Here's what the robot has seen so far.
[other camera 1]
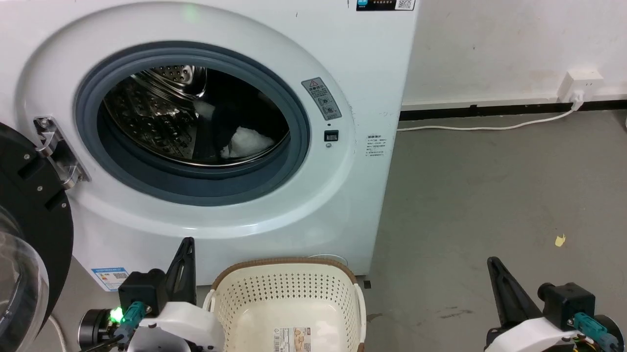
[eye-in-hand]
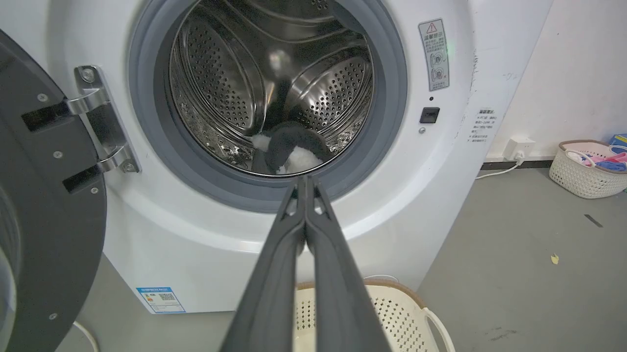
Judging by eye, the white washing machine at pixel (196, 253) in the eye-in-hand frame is 41.0 cm from the camera.
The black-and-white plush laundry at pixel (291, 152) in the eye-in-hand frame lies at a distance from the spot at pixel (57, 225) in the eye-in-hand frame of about 38.5 cm.
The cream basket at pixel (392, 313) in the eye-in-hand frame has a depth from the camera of 48.3 cm.
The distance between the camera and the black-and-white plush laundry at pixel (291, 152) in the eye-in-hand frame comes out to 53.9 cm.
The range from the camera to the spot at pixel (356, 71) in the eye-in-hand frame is 65.0 cm.
